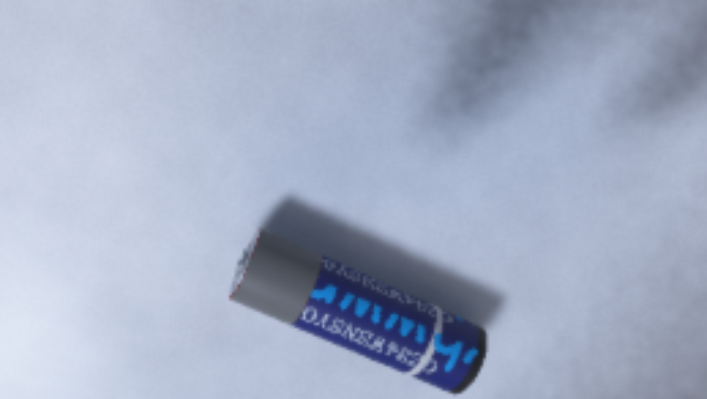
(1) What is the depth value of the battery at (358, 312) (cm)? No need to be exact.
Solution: Looks like 17 centimetres.
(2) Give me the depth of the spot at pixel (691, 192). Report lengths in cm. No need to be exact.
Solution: Close to 20 centimetres.
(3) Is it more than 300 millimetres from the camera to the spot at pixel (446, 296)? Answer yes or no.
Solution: no
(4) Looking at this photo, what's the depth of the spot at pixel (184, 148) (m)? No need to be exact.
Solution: I'd say 0.18 metres.
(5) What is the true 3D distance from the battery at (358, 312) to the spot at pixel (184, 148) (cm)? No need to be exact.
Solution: I get 6 centimetres.
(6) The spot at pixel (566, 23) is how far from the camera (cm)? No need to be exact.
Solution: About 18 centimetres from the camera.
